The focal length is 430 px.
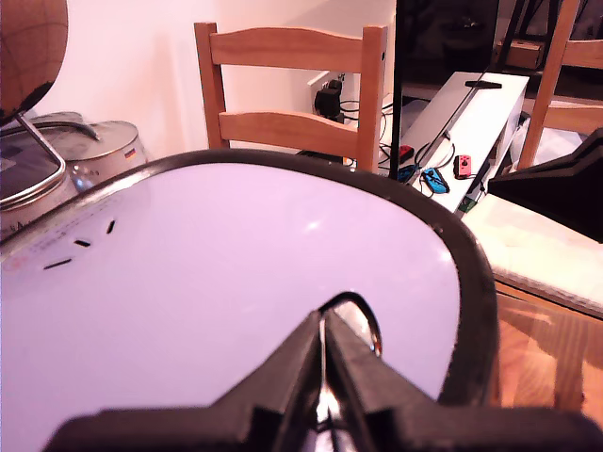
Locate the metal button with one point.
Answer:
(362, 319)

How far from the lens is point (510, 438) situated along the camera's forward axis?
5.1 centimetres

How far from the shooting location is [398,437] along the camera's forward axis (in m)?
0.055

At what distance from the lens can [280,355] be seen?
100mm

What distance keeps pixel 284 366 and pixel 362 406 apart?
0.073 feet

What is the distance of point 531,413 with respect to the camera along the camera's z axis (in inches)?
2.17

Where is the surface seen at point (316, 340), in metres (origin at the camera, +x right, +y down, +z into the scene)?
(0.003, 0.030, 0.111)

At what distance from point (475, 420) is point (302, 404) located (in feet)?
0.152

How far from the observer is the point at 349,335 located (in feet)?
0.363

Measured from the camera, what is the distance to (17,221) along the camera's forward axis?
1.301ft

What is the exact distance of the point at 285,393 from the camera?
0.084 meters

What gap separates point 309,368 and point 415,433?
0.049 m

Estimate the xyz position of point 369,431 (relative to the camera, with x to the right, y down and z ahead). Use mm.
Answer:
(11, 35, 72)

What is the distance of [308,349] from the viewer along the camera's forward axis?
0.338ft
